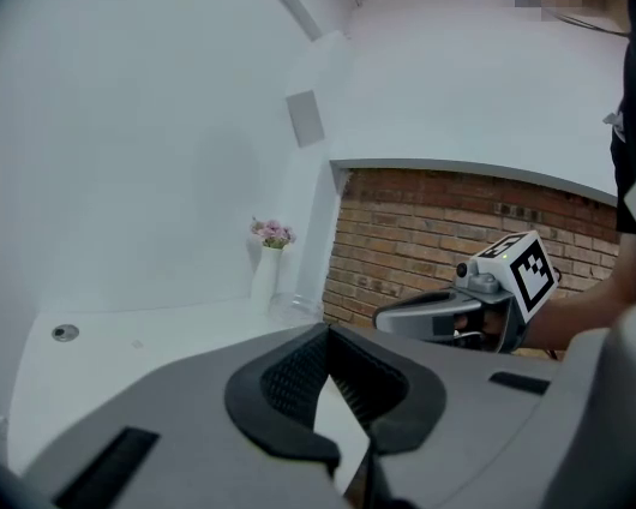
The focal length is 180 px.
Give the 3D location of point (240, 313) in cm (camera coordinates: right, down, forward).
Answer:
(-26.3, 20.4, 58.5)

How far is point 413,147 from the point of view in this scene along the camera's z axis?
0.552m

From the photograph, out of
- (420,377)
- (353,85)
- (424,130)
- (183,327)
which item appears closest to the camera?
(420,377)

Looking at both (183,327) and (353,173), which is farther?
(353,173)

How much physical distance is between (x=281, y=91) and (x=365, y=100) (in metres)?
0.379

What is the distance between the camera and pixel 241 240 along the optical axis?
2.138 ft

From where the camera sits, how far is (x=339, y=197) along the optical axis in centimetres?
85.4

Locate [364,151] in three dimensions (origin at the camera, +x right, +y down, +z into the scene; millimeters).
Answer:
(185, -416, 651)

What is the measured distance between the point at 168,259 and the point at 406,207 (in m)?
0.877

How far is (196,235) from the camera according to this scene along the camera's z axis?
50.6cm

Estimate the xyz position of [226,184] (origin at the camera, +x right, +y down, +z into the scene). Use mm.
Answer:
(-309, -230, 545)

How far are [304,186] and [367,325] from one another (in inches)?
26.48

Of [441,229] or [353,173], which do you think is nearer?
[441,229]

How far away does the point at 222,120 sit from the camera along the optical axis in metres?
0.459

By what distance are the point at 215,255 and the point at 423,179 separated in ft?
2.839

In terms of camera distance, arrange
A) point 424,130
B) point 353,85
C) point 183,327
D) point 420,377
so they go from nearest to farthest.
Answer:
1. point 420,377
2. point 183,327
3. point 424,130
4. point 353,85

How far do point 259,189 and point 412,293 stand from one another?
2.420 feet

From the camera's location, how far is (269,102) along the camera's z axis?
1.861 feet

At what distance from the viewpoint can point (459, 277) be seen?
18.6 cm

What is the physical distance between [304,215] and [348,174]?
1.104ft

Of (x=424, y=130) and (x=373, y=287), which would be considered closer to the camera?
(x=424, y=130)

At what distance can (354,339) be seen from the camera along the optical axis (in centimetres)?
9.2

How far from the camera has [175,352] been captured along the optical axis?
0.324 meters
